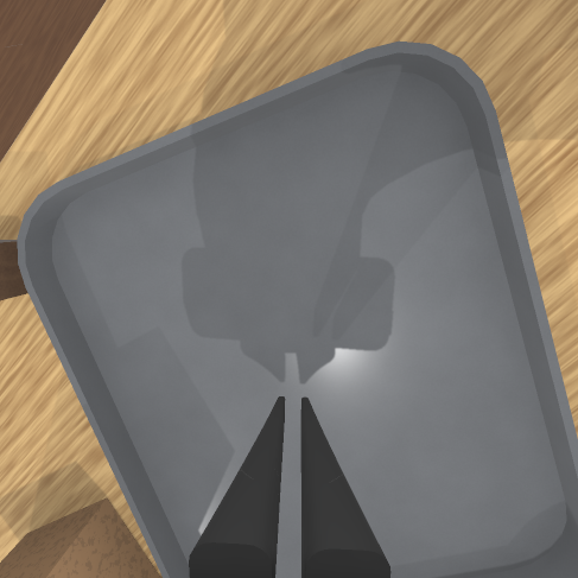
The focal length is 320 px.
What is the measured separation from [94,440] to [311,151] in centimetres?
19.4

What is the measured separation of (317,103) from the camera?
5.16 inches

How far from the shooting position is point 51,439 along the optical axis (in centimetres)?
18.5

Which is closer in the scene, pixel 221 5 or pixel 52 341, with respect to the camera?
pixel 221 5

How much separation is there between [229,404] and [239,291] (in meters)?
0.060

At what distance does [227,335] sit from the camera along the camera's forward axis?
0.518 ft

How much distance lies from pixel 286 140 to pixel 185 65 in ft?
0.183

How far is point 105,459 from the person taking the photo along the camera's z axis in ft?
0.606

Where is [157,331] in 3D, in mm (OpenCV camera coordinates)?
(-66, 21, 161)

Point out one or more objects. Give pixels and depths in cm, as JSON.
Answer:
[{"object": "tray", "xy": [338, 303], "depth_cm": 14.9}]

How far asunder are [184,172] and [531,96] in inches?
5.89

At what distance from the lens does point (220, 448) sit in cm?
17.2

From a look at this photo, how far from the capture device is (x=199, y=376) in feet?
0.539

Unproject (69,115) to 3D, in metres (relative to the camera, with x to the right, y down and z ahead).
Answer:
(-0.103, -0.081, 0.144)

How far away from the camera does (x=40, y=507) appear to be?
0.645ft

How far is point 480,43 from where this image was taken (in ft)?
0.406
